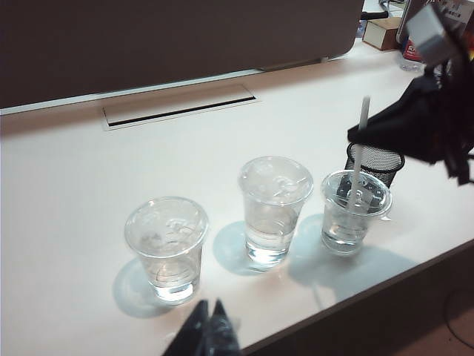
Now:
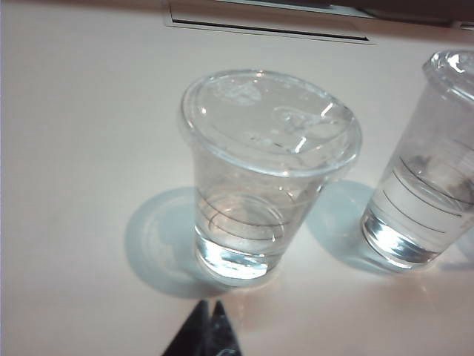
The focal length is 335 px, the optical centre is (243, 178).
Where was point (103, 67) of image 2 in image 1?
[70, 183]
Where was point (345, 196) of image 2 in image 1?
[238, 232]
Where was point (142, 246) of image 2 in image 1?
[124, 297]
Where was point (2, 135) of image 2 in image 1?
[23, 253]
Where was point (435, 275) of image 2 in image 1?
[285, 267]
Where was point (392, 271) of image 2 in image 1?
[264, 271]
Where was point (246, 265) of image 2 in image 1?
[181, 291]
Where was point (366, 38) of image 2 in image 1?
[254, 97]
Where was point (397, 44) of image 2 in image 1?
[277, 94]
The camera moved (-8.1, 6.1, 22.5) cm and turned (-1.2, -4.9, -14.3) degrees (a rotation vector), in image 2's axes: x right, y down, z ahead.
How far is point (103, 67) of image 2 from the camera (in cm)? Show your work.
Match in image 1: (70, 183)
Lens distortion: small
Corrected for the turn = (70, 183) rotated by (1.2, 4.9, 14.3) degrees = (109, 138)
Disparity in y = 138 - 67 = 71 px
Pixels from centre = 138 - 178 = -40 px
Depth = (focal length · move down - pixels from centre · move ahead) / disparity = (335 · 6.1 - (-40) · 22.5) / 71 = (2043.5 - (-900)) / 71 = 2943.5 / 71 = 41.5 cm
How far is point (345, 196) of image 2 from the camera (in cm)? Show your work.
Match in image 1: (238, 232)
Lens distortion: small
Corrected for the turn = (238, 232) rotated by (1.2, 4.9, 14.3) degrees = (254, 226)
Disparity in x = 254 - 345 = -91 px
Pixels from centre = 254 - 243 = 11 px
Depth = (focal length · move right - pixels from centre · move ahead) / disparity = (335 · (-8.1) - 11 · 22.5) / (-91) = (-2713.5 - 247.5) / (-91) = -2961 / (-91) = 32.5 cm
